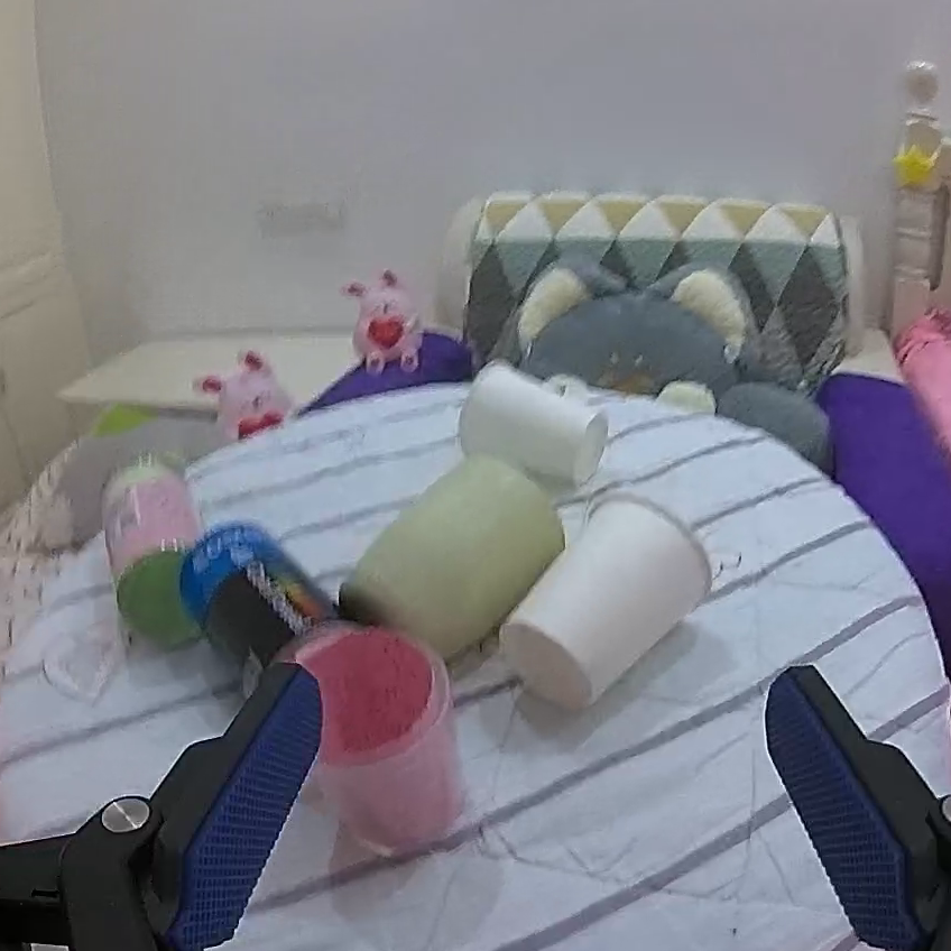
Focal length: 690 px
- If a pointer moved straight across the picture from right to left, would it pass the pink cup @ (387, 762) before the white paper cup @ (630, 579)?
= no
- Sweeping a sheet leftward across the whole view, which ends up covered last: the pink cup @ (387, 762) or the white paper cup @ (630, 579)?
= the pink cup
